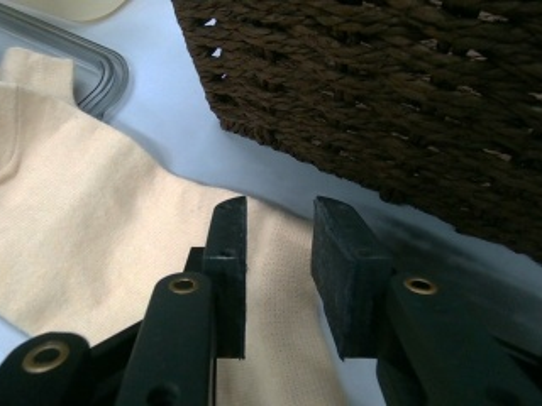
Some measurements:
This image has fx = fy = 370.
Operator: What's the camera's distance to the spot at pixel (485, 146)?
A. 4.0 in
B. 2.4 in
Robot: A
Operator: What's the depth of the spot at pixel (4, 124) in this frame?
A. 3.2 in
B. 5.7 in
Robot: B
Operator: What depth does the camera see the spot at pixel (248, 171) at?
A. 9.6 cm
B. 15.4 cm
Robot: B
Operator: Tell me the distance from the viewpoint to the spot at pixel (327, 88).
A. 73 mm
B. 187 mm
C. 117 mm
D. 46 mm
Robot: C
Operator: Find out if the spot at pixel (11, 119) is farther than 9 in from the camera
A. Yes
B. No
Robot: B
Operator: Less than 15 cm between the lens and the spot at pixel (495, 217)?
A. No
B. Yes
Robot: B
